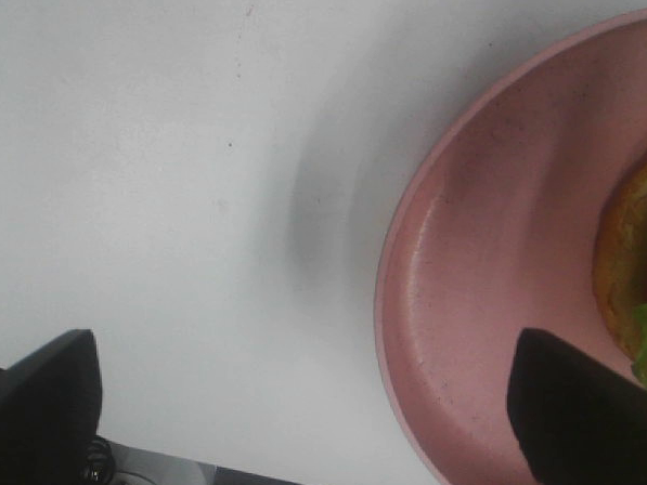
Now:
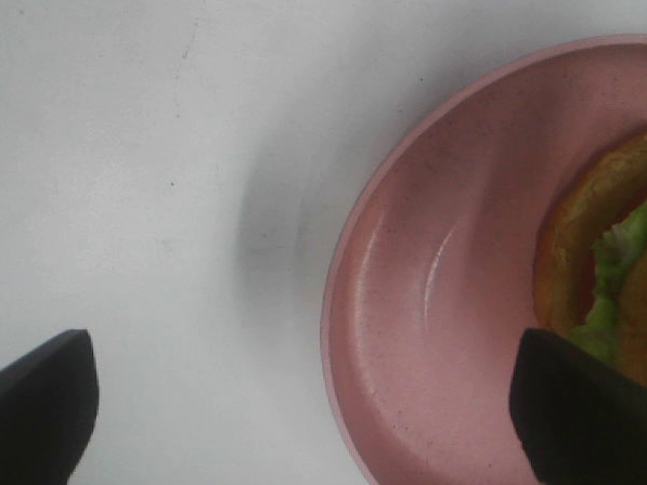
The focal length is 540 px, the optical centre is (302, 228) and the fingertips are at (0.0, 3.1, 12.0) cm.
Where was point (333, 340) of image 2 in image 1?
[385, 309]
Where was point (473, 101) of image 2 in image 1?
[546, 67]
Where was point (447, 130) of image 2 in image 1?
[515, 98]
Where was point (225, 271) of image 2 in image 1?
[278, 234]
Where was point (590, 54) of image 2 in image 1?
out of view
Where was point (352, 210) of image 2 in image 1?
[413, 177]
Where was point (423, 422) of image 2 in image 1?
[469, 396]
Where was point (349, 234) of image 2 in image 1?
[408, 201]
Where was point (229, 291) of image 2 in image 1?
[281, 255]
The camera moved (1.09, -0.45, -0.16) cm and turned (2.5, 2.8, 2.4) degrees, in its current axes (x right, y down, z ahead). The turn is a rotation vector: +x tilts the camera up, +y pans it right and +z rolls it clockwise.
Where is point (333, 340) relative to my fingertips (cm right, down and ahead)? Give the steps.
In image 1: (385, 309)
Lens distortion: small
Without the rotation = (385, 309) rotated by (-2.5, -2.8, -2.4) degrees = (362, 330)
Shift in x = 362 − 333 = 29 px
Pixels from centre = 362 − 302 = 60 px
Depth = (focal length × move right − pixels from centre × move ahead) / shift = (540 × 1.09 − 60 × (-0.16)) / 29 = (588.6 − (-9.6)) / 29 = 598.2 / 29 = 20.6 cm
Right of the camera = (x − centre x) × depth / focal length = (333 − 302) × 20.6 / 540 = 1.2 cm
Down from the camera = (y − centre y) × depth / focal length = (340 − 228) × 20.6 / 540 = 4.3 cm
Offset = (right, down, depth) − fingertips = (1.2, 4.3, 20.6) − (0.0, 3.1, 12.0) = (1.2, 1.2, 8.6) cm
Between the fingers? no
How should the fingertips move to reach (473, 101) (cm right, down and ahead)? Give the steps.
In image 1: (546, 67)
Lens distortion: small
Without the rotation = (546, 67) rotated by (-2.5, -2.8, -2.4) degrees = (506, 86)
Shift in x = 506 − 473 = 33 px
Pixels from centre = 506 − 302 = 204 px
Depth = (focal length × move right − pixels from centre × move ahead) / shift = (540 × 1.09 − 204 × (-0.16)) / 33 = (588.6 − (-32.64)) / 33 = 621.24 / 33 = 18.8 cm
Right of the camera = (x − centre x) × depth / focal length = (473 − 302) × 18.8 / 540 = 6.0 cm
Down from the camera = (y − centre y) × depth / focal length = (101 − 228) × 18.8 / 540 = -4.4 cm
Offset = (right, down, depth) − fingertips = (6.0, -4.4, 18.8) − (0.0, 3.1, 12.0) = (6.0, -7.5, 6.8) cm
Between the fingers? no
